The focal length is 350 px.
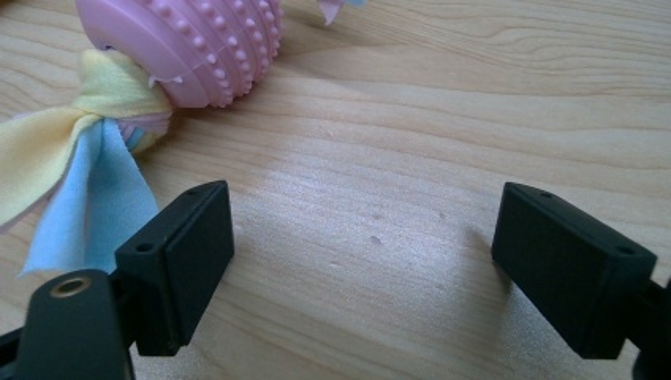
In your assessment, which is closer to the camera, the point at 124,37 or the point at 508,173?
the point at 124,37

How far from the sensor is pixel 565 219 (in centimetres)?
6.8

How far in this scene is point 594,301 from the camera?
6.1cm

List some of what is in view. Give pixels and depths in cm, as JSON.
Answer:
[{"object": "ball", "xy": [197, 38], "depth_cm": 8.8}]

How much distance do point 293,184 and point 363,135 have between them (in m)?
0.030

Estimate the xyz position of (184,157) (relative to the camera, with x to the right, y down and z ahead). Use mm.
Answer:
(-51, -11, 117)

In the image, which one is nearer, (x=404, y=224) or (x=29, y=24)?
(x=404, y=224)

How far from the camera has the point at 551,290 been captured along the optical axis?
7.1 centimetres

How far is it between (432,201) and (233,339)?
0.071m

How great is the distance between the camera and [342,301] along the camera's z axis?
96 millimetres

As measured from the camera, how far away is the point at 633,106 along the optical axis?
12.5 centimetres

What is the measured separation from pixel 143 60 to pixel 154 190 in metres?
0.041

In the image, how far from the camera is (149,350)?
63 millimetres

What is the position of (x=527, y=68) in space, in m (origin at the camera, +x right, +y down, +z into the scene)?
(0.076, -0.048, 0.135)

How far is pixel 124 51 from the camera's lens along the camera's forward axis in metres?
0.091

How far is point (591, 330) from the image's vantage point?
62 millimetres

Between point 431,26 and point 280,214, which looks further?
point 431,26

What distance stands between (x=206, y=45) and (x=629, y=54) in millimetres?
160
